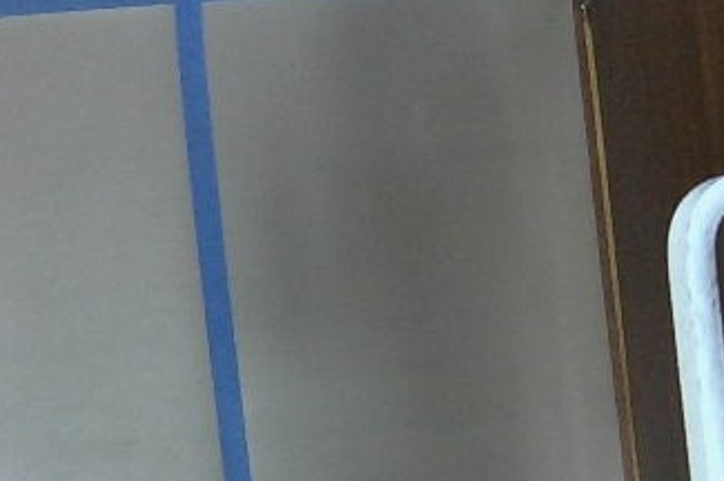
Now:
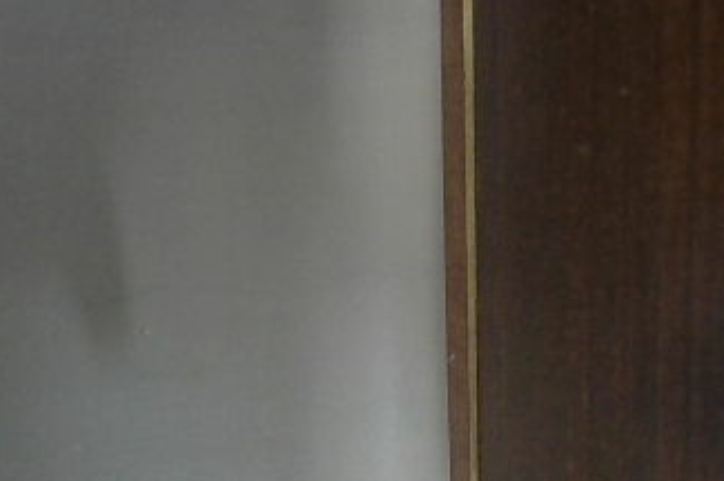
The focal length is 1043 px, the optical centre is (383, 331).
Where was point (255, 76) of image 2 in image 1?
[473, 174]
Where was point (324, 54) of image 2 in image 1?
[515, 157]
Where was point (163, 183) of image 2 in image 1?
[422, 241]
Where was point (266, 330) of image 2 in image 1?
[488, 328]
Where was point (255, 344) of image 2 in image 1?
[482, 337]
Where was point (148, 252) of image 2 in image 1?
[414, 282]
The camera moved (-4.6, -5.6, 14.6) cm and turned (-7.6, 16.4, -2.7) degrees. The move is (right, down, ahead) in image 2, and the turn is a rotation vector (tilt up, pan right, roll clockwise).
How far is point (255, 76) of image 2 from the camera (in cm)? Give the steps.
In image 1: (473, 174)
Lens distortion: small
With the camera's turn undone = (473, 174) rotated by (7.6, -16.4, 2.7) degrees = (180, 22)
Disparity in x = 180 - 255 = -75 px
Pixels from centre = 180 - 383 = -203 px
Depth = (focal length * move right - pixels from centre * move ahead) / disparity = (1043 * (-4.6) - (-203) * 14.6) / (-75) = (-4797.8 - (-2963.8)) / (-75) = -1834 / (-75) = 24.5 cm
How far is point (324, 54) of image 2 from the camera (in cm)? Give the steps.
In image 1: (515, 157)
Lens distortion: small
With the camera's turn undone = (515, 157) rotated by (7.6, -16.4, 2.7) degrees = (225, 8)
Disparity in x = 225 - 324 = -99 px
Pixels from centre = 225 - 383 = -158 px
Depth = (focal length * move right - pixels from centre * move ahead) / disparity = (1043 * (-4.6) - (-158) * 14.6) / (-99) = (-4797.8 - (-2306.8)) / (-99) = -2491 / (-99) = 25.2 cm
